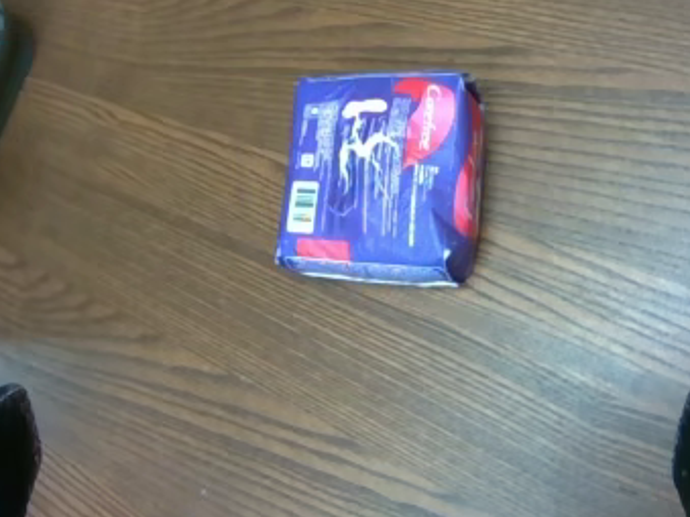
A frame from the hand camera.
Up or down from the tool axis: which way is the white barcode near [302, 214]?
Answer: Move down.
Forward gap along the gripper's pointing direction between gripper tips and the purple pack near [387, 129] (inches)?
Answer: 12.2 inches along the approach axis.
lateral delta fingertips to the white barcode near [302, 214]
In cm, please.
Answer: 3.4 centimeters left or so.
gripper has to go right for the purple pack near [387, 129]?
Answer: Yes.
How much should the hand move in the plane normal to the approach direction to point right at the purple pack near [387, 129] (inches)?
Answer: Move the gripper 0.8 inches right and 2.7 inches down.
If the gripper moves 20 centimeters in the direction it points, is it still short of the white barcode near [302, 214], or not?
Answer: Yes.
